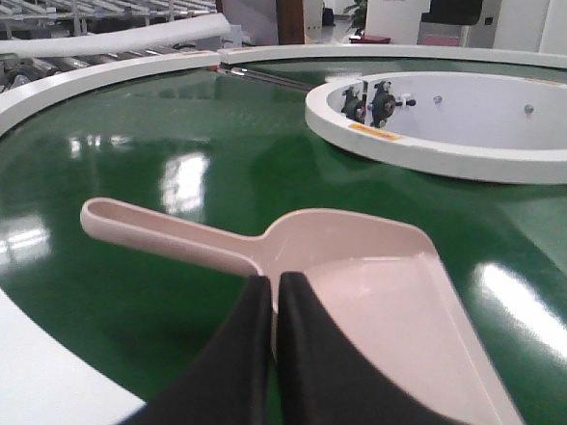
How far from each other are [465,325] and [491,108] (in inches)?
34.84

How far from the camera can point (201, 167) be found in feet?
2.142

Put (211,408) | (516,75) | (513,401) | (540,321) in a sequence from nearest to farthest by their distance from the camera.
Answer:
(211,408) → (513,401) → (540,321) → (516,75)

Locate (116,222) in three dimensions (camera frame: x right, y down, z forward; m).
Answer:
(-0.111, 0.006, 0.315)

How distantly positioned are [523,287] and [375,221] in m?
0.135

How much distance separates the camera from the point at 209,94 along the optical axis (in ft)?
3.437

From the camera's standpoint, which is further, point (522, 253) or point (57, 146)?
point (57, 146)

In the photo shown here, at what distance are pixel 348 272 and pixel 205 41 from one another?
5.314 feet

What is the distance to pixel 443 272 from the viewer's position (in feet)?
1.418

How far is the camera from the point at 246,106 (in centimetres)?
96.2

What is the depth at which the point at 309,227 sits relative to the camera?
1.365 feet

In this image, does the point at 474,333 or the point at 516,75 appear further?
the point at 516,75

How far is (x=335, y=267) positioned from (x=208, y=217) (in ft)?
0.531

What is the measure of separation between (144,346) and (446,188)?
424 mm

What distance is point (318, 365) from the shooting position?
3.08 inches

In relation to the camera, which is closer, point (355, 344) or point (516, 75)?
point (355, 344)

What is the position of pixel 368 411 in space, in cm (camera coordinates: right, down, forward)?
(1.1, 2.6, 6.6)

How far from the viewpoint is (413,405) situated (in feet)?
0.220

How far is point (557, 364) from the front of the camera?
13.39 inches

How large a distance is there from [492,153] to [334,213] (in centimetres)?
30.1

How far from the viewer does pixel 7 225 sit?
48.5 cm

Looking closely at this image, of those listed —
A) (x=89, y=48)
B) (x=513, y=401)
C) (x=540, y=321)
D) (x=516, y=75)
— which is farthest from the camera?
(x=89, y=48)

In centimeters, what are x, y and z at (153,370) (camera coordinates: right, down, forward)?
(-8.6, 10.5, 32.2)
